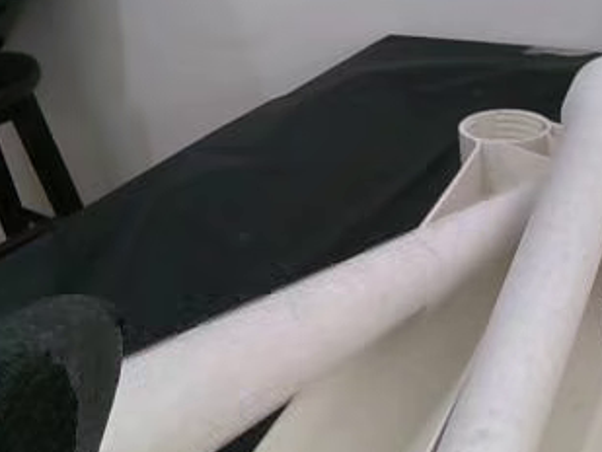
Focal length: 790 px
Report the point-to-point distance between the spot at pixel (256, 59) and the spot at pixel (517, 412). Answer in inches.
26.5 inches
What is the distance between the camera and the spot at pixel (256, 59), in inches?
34.3 inches
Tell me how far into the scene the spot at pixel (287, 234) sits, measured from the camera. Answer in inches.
18.5 inches
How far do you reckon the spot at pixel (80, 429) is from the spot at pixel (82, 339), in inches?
0.4 inches
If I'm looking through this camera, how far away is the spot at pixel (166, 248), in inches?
18.6 inches
